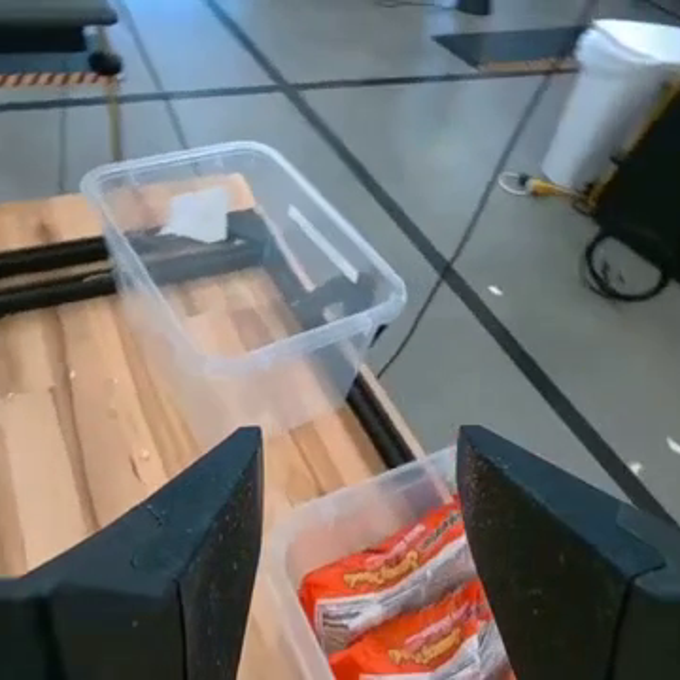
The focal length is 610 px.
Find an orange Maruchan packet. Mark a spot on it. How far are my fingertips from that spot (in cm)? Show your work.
Where the fingertips would meet: pixel (369, 447), depth: about 10.9 cm
Orange Maruchan packet: pixel (395, 577), depth: about 37.2 cm
Forward = object depth - fingertip depth = 37.2 - 10.9 = 26.3 cm
Right of the fingertips: about 4.1 cm
Down from the fingertips: about 12.4 cm
Total distance = sqrt(forward^2 + right^2 + down^2) = sqrt(26.3^2 + 4.1^2 + 12.4^2) = 29.4 cm
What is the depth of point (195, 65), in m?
2.89
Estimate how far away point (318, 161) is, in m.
2.46
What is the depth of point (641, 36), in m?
2.20
